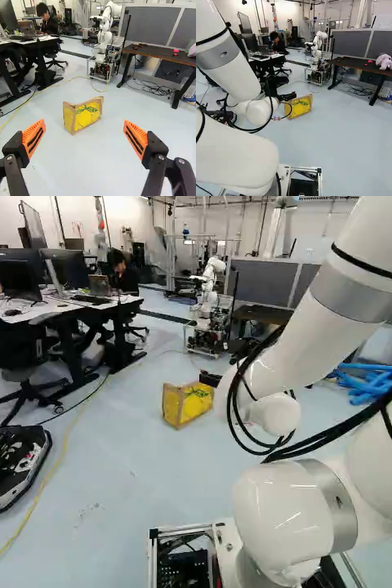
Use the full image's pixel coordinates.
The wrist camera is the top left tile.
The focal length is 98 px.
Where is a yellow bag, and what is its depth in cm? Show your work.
Location: (89, 117)
Edge pixels: (63, 118), (101, 112)
Size in pixels = sqrt((101 - 63)**2 + (118 - 112)**2) = 38 px
Physical size ~ 45.7 cm
Distance = focal length * physical size / size in pixels = 98 * 45.7 / 38 = 117.9 cm
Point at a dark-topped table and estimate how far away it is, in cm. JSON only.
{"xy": [163, 56], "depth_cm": 118.5}
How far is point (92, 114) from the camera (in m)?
1.151
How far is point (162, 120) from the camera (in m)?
1.234
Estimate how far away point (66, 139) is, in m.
1.046
